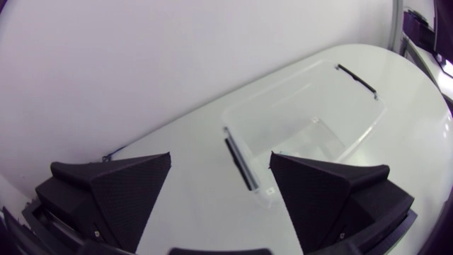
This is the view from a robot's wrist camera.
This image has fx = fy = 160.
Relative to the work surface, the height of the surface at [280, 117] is 21 millimetres.
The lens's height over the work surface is 380 millimetres.
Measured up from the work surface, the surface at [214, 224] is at 0 millimetres.
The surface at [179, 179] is 0 millimetres above the work surface.
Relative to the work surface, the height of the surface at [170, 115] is 23 millimetres.
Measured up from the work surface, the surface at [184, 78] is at 133 millimetres.
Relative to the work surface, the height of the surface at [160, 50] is 259 millimetres.
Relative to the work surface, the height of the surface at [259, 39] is 151 millimetres.
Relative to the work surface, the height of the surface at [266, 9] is 248 millimetres.
